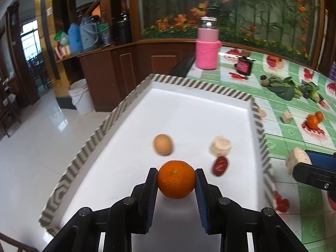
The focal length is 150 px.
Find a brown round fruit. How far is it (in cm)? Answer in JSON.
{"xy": [163, 144], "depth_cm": 18.8}
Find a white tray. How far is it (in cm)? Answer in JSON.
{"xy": [197, 105], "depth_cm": 28.6}
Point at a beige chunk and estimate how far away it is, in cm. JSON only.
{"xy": [220, 145], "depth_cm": 19.7}
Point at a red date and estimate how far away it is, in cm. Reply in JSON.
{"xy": [219, 165], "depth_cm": 17.7}
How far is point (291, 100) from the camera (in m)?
0.34
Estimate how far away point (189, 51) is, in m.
1.13
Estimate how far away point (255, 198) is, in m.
0.16
